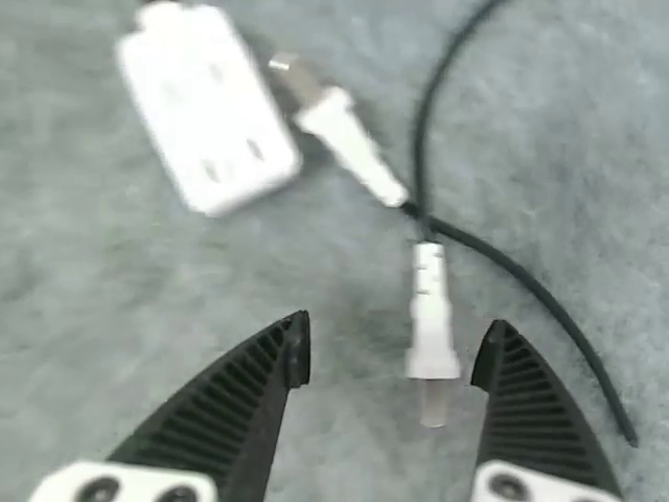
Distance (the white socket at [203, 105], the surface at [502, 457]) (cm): 10.4
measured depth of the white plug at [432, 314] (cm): 14.2
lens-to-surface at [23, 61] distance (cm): 13.1
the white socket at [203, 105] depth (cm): 12.0
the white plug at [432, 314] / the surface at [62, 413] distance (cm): 11.3
